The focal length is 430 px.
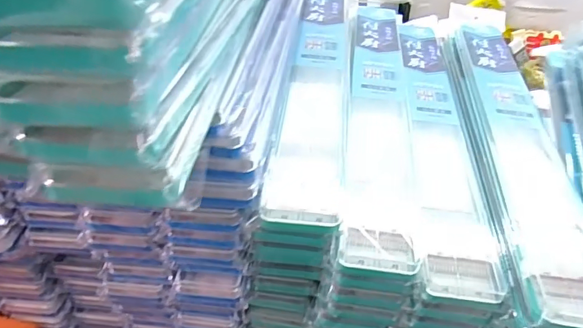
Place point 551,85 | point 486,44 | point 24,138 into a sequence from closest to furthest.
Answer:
1. point 24,138
2. point 551,85
3. point 486,44

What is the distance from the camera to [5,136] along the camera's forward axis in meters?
0.17

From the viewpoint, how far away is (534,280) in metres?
0.28

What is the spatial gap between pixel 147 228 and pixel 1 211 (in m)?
0.13

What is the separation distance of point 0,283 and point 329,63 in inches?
15.47

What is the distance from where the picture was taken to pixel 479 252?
0.33 meters

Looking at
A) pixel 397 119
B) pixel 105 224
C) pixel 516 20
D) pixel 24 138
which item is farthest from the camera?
pixel 516 20

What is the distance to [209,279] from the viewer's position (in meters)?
0.38

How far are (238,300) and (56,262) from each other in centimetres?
19.7

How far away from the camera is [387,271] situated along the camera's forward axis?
0.957ft

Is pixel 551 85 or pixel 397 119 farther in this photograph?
pixel 551 85

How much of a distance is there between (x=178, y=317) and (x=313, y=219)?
0.603 ft

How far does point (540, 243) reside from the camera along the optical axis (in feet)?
1.02

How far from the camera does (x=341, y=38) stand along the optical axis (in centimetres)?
48.8

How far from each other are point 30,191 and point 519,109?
416mm

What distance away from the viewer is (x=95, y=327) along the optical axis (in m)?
0.49

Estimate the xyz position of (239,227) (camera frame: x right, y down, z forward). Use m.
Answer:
(-0.035, 0.044, 0.303)

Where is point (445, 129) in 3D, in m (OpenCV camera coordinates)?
(0.159, -0.035, 0.436)

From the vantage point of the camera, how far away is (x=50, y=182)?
0.608 feet

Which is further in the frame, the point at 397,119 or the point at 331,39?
the point at 331,39

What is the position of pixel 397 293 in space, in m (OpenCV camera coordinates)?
(0.079, 0.096, 0.319)

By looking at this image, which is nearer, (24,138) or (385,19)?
(24,138)

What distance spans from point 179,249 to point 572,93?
0.42 m
